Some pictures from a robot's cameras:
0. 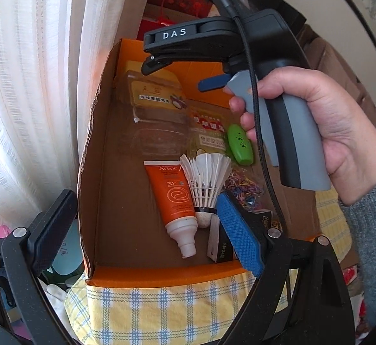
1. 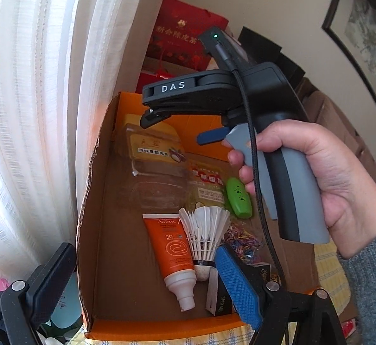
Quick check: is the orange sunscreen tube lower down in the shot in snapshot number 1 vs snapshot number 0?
yes
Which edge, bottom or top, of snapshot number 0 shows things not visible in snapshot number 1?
bottom
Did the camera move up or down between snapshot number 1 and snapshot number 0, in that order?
down
